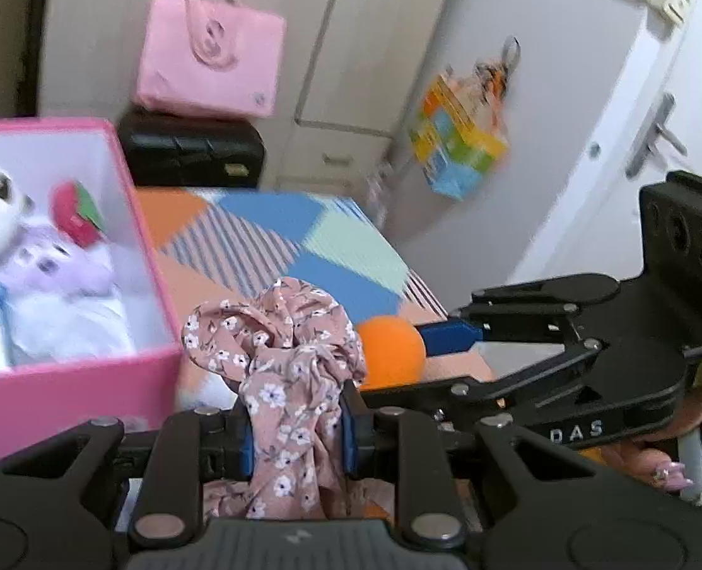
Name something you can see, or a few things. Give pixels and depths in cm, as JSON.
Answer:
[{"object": "red strawberry toy", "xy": [76, 210], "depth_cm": 35.8}, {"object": "colourful bag", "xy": [460, 144], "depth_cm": 100.7}, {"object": "black case", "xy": [192, 150], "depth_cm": 93.0}, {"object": "purple plush", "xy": [63, 267], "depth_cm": 31.4}, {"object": "pink floral scrunchie", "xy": [284, 352], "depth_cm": 13.2}, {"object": "pink bag", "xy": [211, 58], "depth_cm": 90.6}]

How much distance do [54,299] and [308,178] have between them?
1.172 meters

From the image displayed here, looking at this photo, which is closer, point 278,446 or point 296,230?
point 278,446

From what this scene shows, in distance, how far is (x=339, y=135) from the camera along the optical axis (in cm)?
134.0

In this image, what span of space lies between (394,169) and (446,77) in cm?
40.5

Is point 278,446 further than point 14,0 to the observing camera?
No

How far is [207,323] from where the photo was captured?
0.479ft

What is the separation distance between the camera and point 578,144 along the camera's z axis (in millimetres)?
853

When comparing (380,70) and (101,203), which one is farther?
(380,70)

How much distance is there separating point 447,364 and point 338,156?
105.8 cm

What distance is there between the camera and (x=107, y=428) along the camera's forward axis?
3.38 inches

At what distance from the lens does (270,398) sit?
120 millimetres

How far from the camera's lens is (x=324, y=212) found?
0.597 metres

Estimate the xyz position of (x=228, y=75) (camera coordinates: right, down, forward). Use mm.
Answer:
(-259, -461, 935)

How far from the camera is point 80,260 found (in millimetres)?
331

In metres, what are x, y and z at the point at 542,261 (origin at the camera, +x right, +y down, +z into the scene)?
(0.440, -0.053, 1.015)

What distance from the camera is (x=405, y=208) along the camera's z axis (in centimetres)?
139.1

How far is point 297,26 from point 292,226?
30.25 inches
